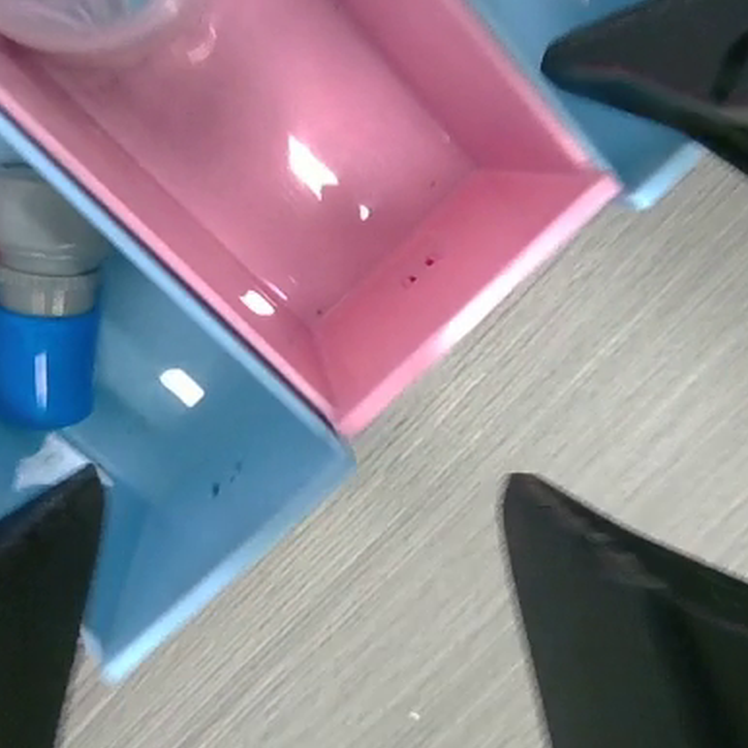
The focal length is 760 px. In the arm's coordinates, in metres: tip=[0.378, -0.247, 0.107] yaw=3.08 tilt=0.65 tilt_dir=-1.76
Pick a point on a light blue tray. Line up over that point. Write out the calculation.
Light blue tray: at (212, 479)
Where the gripper would land: (306, 465)
Gap right in the image ≈ -0.022 m
Gap up in the image ≈ -0.019 m
Image right, in the arm's axes = (cos(yaw), sin(yaw)) = (cos(3.08), sin(3.08)) = (-0.998, 0.062)
Image up, in the arm's axes = (-sin(yaw), cos(yaw)) = (-0.062, -0.998)
Move = gap right × image right + gap up × image up = -0.022 × (-0.998, 0.062) + (-0.019) × (-0.062, -0.998) = (0.023, 0.018) m
Target = tip + move = (0.378, -0.247) + (0.023, 0.018) = (0.401, -0.229) m
Distance to move = √(0.023² + 0.018²) = 0.029 m
Lined up before moving (within 0.02 m)? 0.029 ≥ 0.02, so no
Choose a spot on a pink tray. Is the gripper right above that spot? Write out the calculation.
Pink tray: at (340, 161)
Where the gripper would land: (306, 465)
Gap right in the image ≈ 0.016 m
Gap up in the image ≈ 0.065 m
Image right, in the arm's axes = (cos(yaw), sin(yaw)) = (cos(3.08), sin(3.08)) = (-0.998, 0.062)
Image up, in the arm's axes = (-sin(yaw), cos(yaw)) = (-0.062, -0.998)
Move = gap right × image right + gap up × image up = 0.016 × (-0.998, 0.062) + 0.065 × (-0.062, -0.998) = (-0.020, -0.064) m
Target = tip + move = (0.378, -0.247) + (-0.020, -0.064) = (0.358, -0.311) m
Distance to move = √((-0.020)² + (-0.064)²) = 0.067 m
Lined up (within 0.02 m)? 0.067 ≥ 0.02, so no
